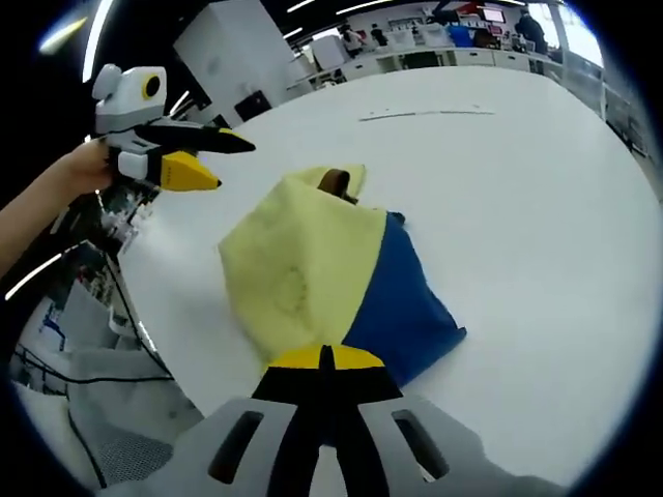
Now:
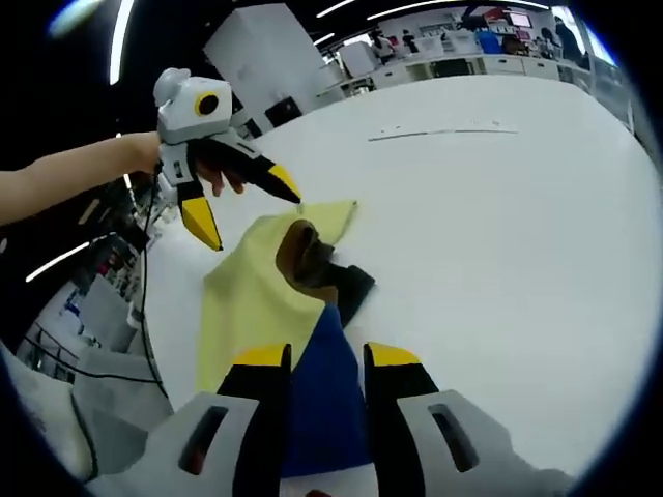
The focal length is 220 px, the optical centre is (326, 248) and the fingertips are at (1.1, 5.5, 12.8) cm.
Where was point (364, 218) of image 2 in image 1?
[370, 183]
